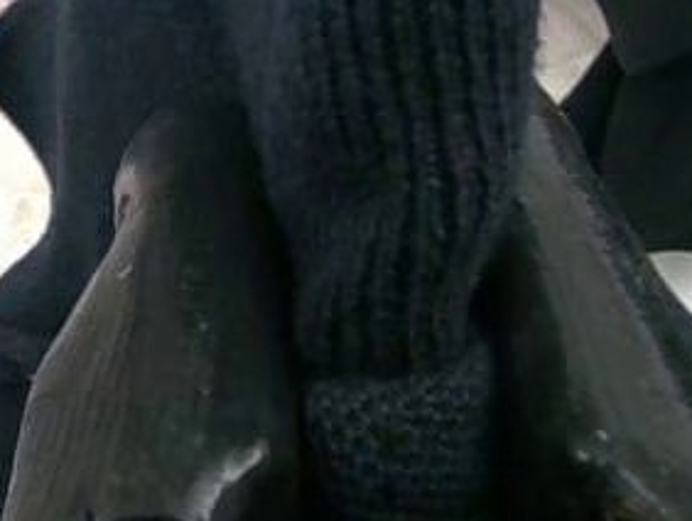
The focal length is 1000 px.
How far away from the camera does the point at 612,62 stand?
0.889 metres

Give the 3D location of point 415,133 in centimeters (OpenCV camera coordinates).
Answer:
(0.4, -0.7, 5.8)

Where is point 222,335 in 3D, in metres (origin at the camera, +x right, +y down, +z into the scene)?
(-0.007, 0.004, 0.058)

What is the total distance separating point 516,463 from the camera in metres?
0.060

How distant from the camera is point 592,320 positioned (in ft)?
0.203

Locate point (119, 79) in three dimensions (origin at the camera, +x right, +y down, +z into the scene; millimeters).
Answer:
(-25, -20, 108)

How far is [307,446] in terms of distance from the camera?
61mm

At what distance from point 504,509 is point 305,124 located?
0.083 ft

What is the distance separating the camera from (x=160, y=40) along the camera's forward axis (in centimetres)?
9.6

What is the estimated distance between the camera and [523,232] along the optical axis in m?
0.067

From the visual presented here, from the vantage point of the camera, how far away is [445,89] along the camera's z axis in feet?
0.188

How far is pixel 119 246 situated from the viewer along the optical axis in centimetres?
6.7

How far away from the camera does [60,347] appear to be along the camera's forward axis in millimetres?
62
